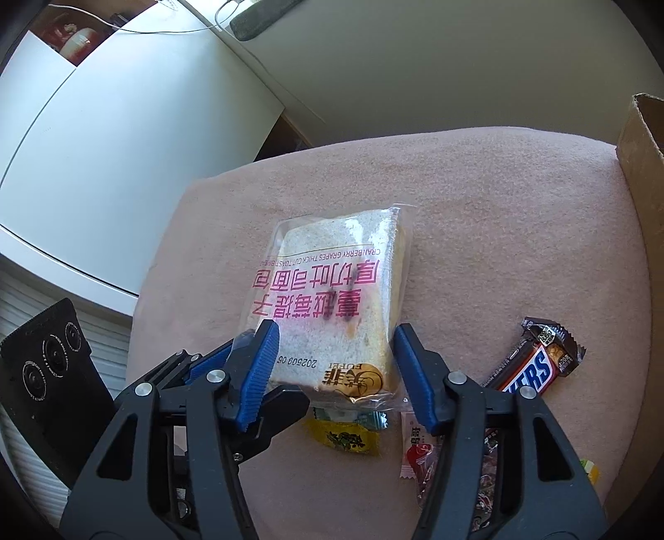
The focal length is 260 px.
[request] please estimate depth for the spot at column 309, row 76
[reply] 512 millimeters
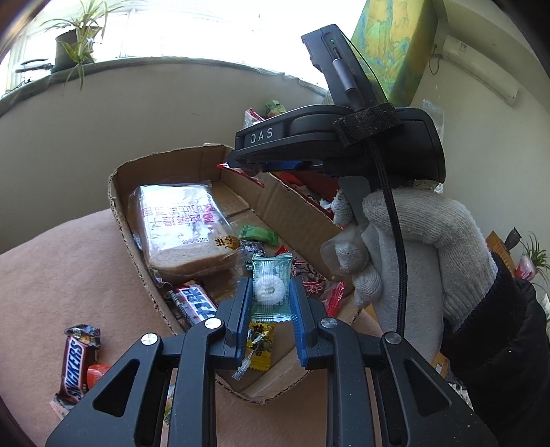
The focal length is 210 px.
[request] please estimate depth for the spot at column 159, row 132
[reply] 523 millimeters
